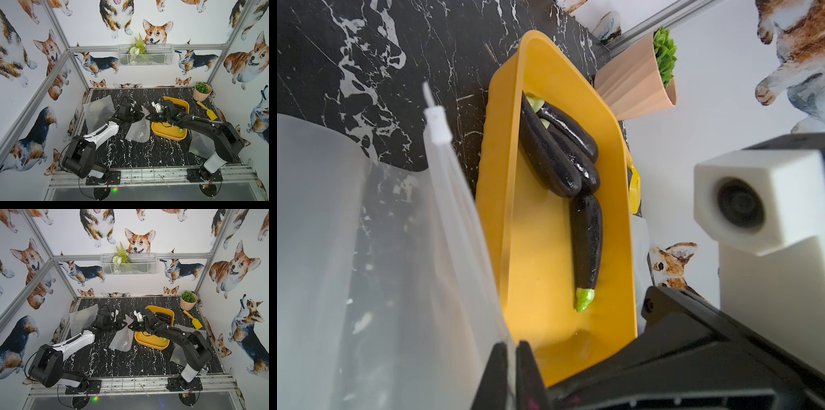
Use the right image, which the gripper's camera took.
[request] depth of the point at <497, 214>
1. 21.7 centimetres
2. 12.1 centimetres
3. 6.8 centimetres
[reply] 1
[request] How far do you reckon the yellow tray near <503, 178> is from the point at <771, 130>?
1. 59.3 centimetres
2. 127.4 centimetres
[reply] 1
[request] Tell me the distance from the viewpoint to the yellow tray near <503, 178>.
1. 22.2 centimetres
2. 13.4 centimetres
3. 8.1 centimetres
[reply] 1
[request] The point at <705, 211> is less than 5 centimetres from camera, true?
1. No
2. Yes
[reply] 1
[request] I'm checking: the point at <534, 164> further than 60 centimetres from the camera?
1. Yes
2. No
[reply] 2
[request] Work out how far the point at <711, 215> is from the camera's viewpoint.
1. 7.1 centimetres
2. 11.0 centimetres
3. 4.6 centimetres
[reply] 2
